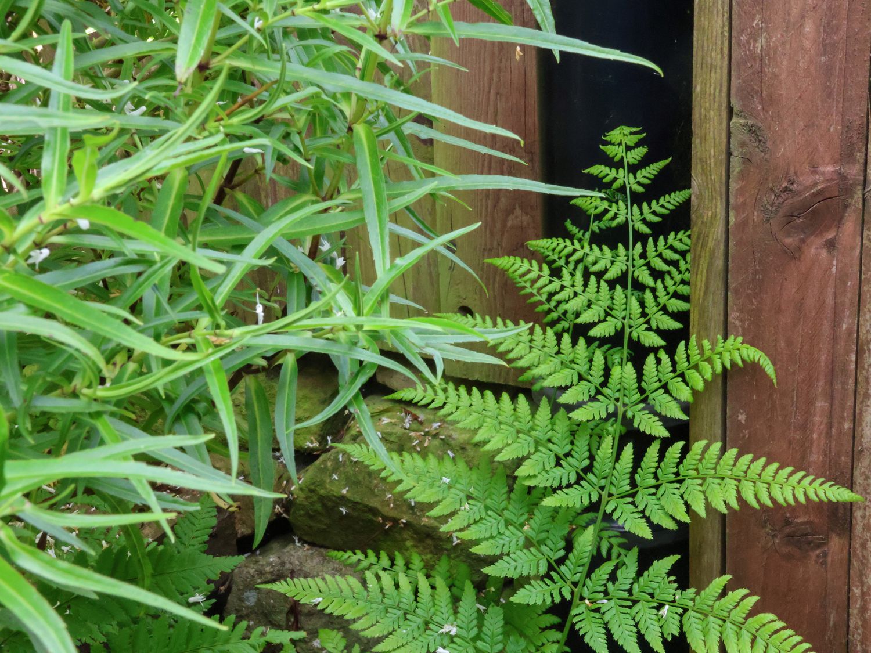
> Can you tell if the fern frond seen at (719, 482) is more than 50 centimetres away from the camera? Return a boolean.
True
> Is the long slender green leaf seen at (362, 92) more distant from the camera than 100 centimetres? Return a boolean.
False
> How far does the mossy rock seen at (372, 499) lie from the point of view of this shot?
110 centimetres
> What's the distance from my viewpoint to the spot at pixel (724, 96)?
85 centimetres
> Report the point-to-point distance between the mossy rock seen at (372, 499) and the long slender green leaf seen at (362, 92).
57 centimetres
